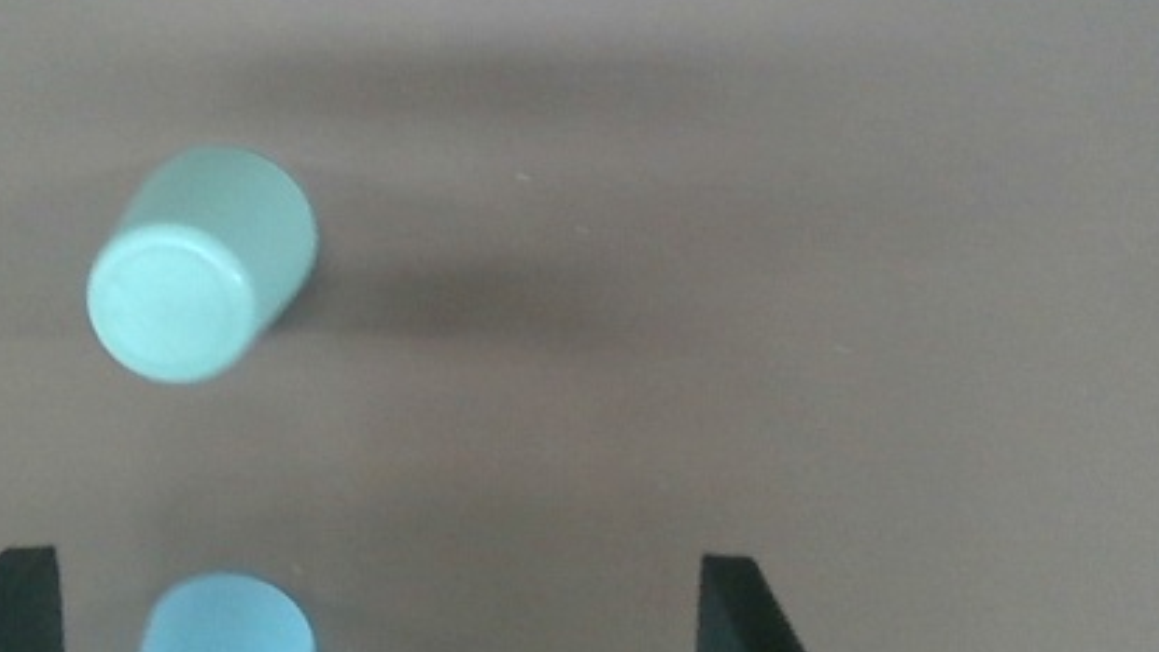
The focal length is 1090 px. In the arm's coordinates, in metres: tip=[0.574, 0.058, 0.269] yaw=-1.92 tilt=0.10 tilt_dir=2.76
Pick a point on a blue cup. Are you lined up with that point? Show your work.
Blue cup: pixel (205, 264)
Spot straight below the gripper: (431, 185)
Offset right in the image: about -0.071 m
Offset up in the image: about -0.007 m
Image right, in the arm's axes = (cos(yaw), sin(yaw)) = (cos(-1.92), sin(-1.92)) = (-0.342, -0.940)
Image up, in the arm's axes = (-sin(yaw), cos(yaw)) = (0.940, -0.342)
Move = offset right * image right + offset up * image up = -0.071 * (-0.342, -0.940) + (-0.007) * (0.940, -0.342) = (0.018, 0.069) m
Target = tip + move = (0.574, 0.058) + (0.018, 0.069) = (0.592, 0.127) m
Length of the move = sqrt(0.018^2 + 0.069^2) = 0.071 m
Lined up (within 0.02 m)? 0.071 >= 0.02, so no
